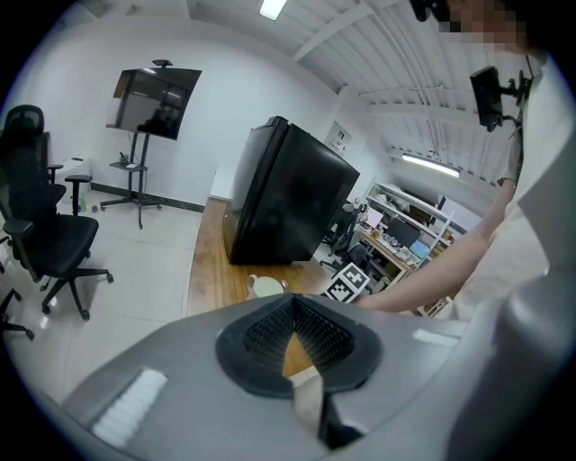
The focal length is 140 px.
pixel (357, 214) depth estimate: 167 centimetres
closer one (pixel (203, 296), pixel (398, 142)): pixel (203, 296)
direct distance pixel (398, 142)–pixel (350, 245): 294 centimetres
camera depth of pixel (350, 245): 170 centimetres
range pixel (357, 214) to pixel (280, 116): 165 centimetres
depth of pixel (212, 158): 159 centimetres
